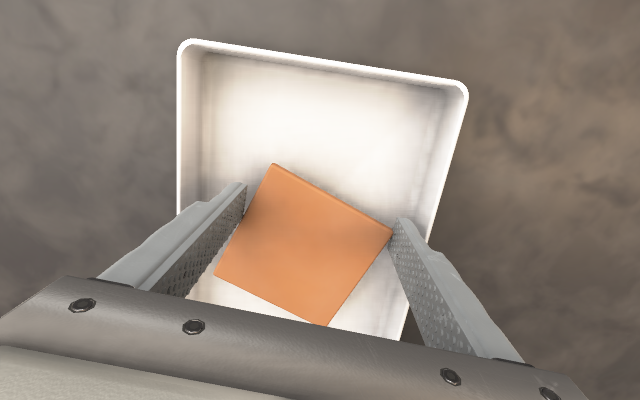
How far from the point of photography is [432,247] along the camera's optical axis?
234 millimetres

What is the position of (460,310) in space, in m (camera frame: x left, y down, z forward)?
(-0.053, 0.042, 0.116)

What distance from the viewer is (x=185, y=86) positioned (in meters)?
0.174

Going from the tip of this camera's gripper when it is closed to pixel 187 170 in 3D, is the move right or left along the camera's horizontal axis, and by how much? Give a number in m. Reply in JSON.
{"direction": "left", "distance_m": 0.083}

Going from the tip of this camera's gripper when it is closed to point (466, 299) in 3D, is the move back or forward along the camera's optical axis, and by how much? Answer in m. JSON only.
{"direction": "back", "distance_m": 0.085}

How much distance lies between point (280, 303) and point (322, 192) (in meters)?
0.089

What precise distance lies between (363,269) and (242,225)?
8.7cm

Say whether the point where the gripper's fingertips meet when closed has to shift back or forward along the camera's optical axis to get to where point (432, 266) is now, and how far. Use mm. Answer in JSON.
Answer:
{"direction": "back", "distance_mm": 62}

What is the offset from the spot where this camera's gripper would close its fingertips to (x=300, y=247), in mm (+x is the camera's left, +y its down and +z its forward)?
(13, 21, -1)

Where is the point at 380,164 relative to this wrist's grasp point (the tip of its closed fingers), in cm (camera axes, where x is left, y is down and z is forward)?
(-4.2, -3.6, 0.4)

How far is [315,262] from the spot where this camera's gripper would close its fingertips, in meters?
0.032

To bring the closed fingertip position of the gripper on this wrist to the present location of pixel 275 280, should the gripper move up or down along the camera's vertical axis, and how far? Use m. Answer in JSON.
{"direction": "down", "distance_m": 0.045}

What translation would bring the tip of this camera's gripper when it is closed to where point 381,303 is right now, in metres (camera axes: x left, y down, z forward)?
(-0.050, 0.072, 0.040)

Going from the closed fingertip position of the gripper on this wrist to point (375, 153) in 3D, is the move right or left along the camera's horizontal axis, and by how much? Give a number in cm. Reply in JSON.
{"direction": "right", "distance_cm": 3.8}

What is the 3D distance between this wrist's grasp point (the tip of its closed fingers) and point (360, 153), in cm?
5.2

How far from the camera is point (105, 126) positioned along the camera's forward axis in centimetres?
21.2

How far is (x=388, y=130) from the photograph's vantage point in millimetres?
205

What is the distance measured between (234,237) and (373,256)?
94mm

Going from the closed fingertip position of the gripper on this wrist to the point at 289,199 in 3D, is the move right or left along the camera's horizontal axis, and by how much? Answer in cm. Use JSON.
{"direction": "left", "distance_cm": 1.9}

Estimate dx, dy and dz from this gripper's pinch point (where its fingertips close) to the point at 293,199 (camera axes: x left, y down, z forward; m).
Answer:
(0.017, -0.012, -0.012)
